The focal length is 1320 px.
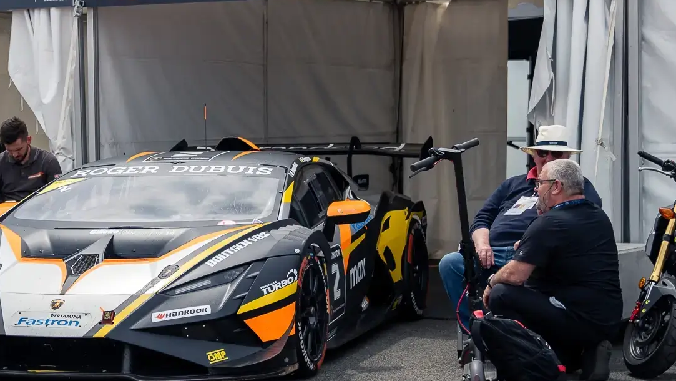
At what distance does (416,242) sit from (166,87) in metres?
2.99

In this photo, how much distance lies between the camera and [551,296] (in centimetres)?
723

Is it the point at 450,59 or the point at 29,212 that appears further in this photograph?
the point at 450,59

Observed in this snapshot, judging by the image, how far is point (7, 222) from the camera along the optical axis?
7.87 metres

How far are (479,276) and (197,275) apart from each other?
1.86 m

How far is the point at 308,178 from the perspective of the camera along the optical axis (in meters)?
8.68

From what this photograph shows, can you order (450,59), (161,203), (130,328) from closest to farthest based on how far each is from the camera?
(130,328)
(161,203)
(450,59)

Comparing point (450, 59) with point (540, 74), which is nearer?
point (540, 74)

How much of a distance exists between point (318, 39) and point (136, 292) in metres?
7.80

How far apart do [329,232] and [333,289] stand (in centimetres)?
43

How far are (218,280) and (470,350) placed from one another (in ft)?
4.45

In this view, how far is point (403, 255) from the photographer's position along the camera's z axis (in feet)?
31.9

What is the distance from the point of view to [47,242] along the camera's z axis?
7.36 meters

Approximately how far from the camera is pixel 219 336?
6772 mm

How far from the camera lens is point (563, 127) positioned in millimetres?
8743

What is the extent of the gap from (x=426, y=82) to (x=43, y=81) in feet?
19.0

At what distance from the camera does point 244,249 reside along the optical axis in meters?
7.17

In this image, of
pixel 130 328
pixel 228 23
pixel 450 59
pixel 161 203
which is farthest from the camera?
pixel 450 59

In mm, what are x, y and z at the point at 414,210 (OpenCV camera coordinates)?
(587, 152, 10240)

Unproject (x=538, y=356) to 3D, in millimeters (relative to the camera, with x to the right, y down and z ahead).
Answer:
(1020, 845, 6821)

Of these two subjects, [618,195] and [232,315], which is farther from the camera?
[618,195]

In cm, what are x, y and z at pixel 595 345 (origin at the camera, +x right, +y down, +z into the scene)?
(141, 85, 739)

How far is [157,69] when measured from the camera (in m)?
11.5
